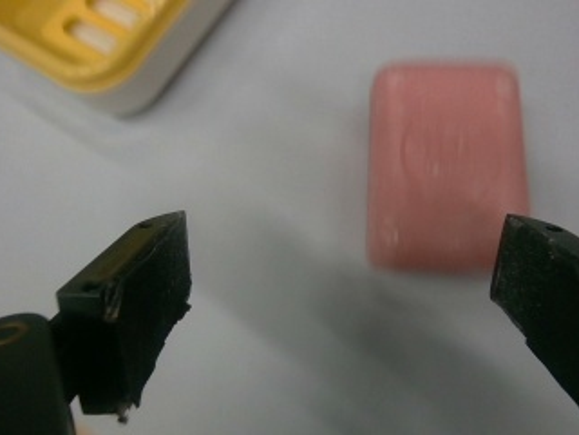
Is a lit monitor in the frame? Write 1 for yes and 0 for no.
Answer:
0
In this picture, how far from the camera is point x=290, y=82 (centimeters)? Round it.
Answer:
18 centimeters
